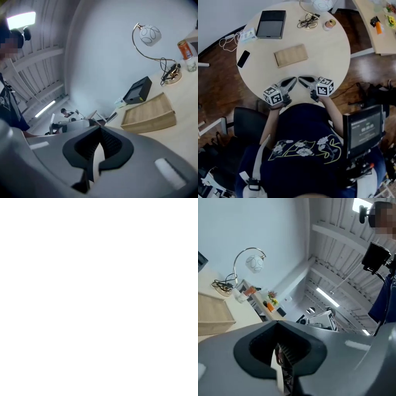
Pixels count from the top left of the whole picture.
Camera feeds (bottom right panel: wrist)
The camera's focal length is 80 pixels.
Comparing the surface at column 233, row 343 with the surface at column 320, row 321, the object at greater depth is the surface at column 320, row 321.
The scene depth at the surface at column 333, row 342 is 7 centimeters.
The surface at column 320, row 321 and the surface at column 237, row 350 sit about 23 centimeters from each other.
From the lens, the surface at column 237, row 350 is about 4 centimeters away.
